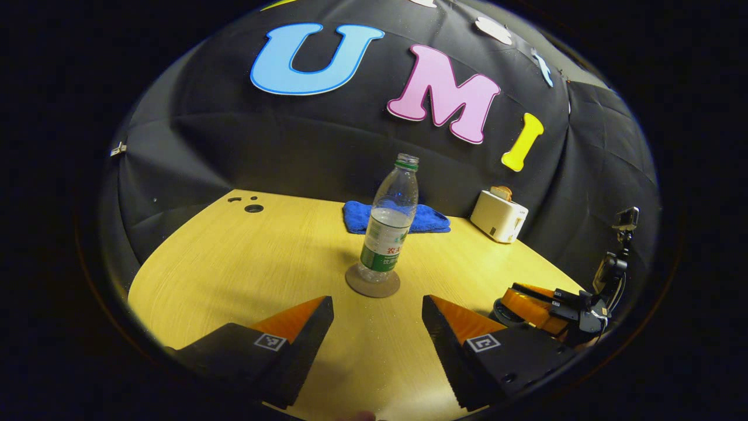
range to the bottle (cm)	24
the bottle at 395,200 → the blue towel at 429,223 length (cm)	38
gripper opening for the bottle (cm)	6
